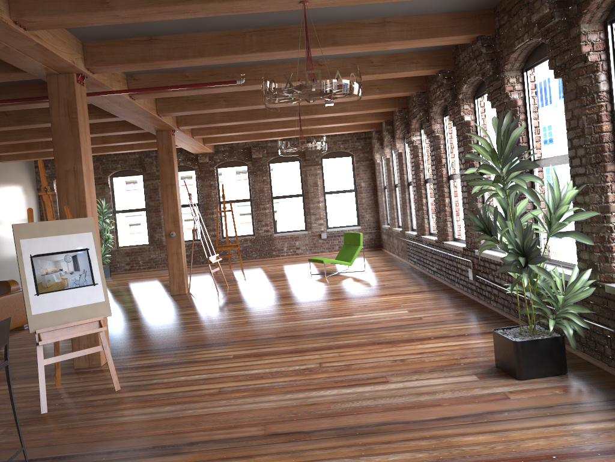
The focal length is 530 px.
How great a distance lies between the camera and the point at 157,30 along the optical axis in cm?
539

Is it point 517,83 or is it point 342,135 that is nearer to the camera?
point 517,83

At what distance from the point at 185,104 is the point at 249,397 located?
17.9ft

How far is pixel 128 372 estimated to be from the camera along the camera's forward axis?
5.27 m

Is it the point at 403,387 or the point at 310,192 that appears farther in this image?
the point at 310,192

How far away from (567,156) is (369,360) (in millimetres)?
2588

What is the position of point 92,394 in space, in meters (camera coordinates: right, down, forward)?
(-1.90, 1.66, 4.72)

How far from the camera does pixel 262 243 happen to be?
14.8 m

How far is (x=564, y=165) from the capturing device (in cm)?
489

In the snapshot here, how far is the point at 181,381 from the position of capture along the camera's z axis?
486cm

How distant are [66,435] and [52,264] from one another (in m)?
1.51

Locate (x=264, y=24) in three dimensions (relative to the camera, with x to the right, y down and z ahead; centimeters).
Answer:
(-45, -188, 552)

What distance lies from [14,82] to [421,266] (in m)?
7.36

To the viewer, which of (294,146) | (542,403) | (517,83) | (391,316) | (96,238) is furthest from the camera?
(294,146)

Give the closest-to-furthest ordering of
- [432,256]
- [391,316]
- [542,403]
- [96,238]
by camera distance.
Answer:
[542,403] < [96,238] < [391,316] < [432,256]

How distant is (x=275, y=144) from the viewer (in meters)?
14.8

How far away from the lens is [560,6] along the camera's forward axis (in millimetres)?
4200

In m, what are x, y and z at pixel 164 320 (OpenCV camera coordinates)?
(-2.07, 1.65, 7.71)

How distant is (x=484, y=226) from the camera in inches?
168

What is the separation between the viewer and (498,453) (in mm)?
3044

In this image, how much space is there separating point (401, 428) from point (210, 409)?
1.51 meters

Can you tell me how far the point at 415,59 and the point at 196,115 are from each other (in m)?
4.53
